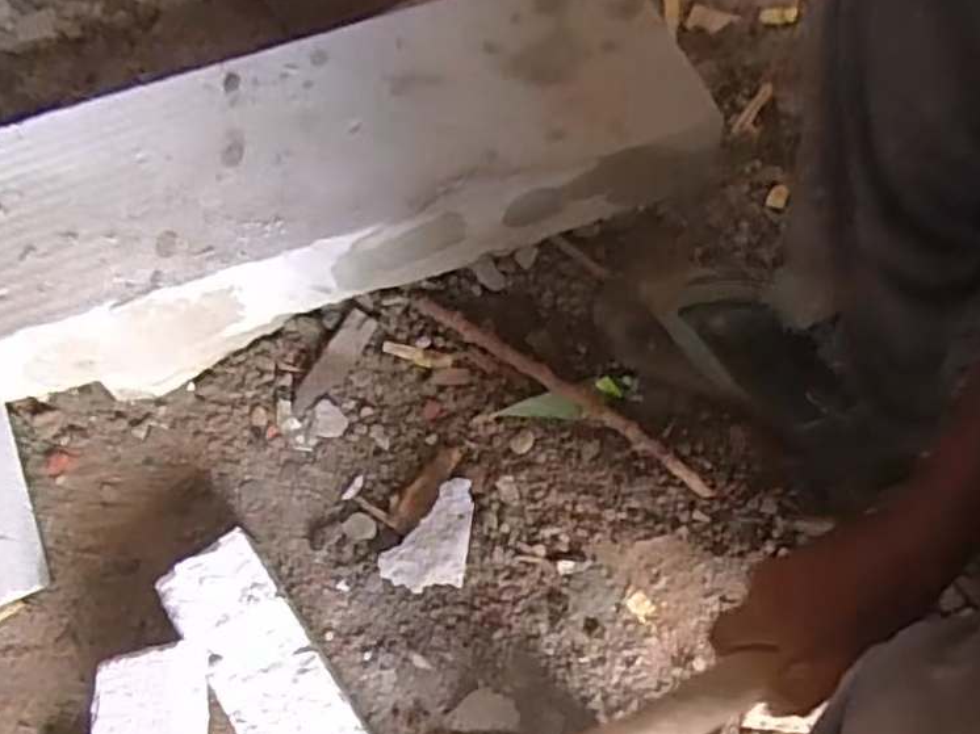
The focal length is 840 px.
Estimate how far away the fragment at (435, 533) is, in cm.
63.9
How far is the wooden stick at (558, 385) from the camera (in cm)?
68.6
